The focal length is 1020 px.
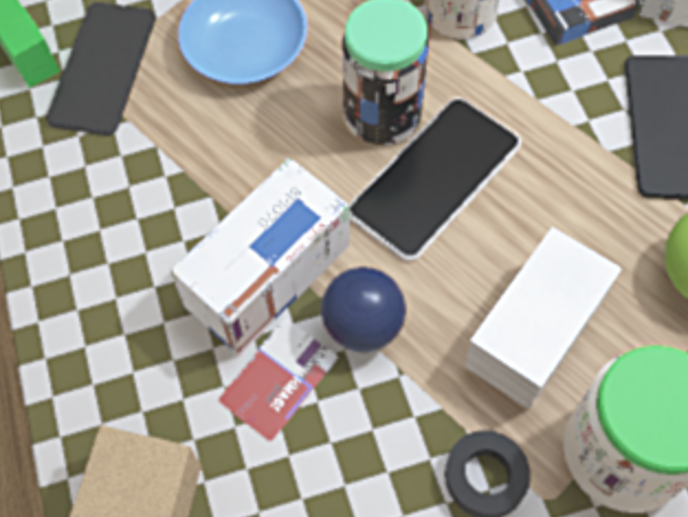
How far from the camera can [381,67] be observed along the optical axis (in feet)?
2.57

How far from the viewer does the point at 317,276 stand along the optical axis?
839mm

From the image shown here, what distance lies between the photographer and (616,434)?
2.188 feet

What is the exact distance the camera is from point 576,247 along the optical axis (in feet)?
2.58

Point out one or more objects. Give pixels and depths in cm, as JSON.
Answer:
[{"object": "jar", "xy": [383, 71], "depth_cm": 79.3}, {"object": "box", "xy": [262, 256], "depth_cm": 76.9}]

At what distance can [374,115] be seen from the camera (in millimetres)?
844

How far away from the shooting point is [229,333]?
77.2cm

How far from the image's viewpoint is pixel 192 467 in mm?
745

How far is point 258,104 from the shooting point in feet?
3.00

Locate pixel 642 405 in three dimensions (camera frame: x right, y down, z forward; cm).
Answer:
(18.7, 9.2, 67.4)
